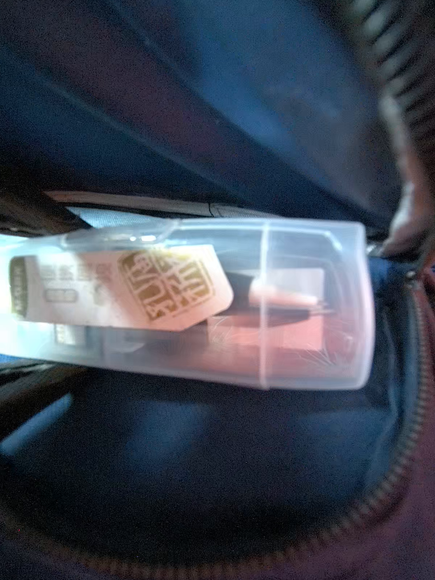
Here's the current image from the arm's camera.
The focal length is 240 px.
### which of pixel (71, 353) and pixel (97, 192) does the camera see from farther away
pixel (97, 192)

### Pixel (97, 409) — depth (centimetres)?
approximately 8.9 centimetres

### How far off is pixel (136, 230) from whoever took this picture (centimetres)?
approximately 8.4 centimetres

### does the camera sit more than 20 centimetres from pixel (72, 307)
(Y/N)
N

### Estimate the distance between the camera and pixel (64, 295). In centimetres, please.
approximately 8.2 centimetres

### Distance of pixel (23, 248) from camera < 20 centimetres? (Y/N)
Y

